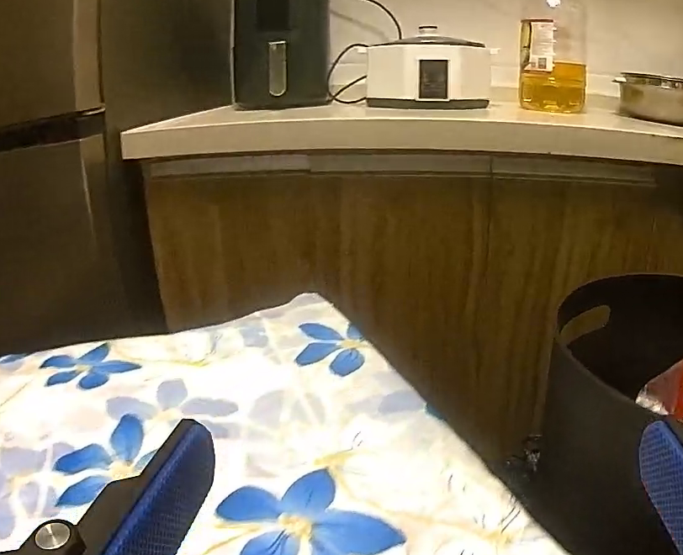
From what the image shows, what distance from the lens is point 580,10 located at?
0.961 meters

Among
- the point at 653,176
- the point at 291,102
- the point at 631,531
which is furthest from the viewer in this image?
the point at 291,102

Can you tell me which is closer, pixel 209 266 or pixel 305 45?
pixel 209 266

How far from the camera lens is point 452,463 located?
32.0 cm

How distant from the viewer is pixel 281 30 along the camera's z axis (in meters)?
1.051

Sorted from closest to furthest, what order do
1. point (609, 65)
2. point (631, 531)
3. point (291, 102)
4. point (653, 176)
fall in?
point (631, 531) → point (653, 176) → point (291, 102) → point (609, 65)

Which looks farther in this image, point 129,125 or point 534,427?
point 534,427

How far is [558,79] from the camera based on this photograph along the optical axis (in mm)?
1007

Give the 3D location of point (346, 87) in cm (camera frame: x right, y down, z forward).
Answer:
(0.1, -46.8, 122.4)

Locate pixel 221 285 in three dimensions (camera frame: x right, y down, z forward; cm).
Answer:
(-22.2, 1.4, 94.4)

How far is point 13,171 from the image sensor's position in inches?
30.43

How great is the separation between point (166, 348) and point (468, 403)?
0.662 meters

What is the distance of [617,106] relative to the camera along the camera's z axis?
3.876 feet

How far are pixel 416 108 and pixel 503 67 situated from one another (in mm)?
398

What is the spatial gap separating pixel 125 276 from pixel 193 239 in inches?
5.65

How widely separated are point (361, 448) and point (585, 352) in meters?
0.204

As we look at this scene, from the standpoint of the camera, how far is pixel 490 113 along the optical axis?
2.959 feet

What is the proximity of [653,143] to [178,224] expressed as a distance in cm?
82.9

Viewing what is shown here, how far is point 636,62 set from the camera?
114.5 centimetres

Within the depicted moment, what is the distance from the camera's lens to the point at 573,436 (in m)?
0.279

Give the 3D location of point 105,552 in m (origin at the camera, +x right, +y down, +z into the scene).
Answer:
(-0.040, 0.043, 0.069)

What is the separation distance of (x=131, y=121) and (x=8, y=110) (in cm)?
24.1

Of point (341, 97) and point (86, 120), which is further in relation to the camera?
point (341, 97)
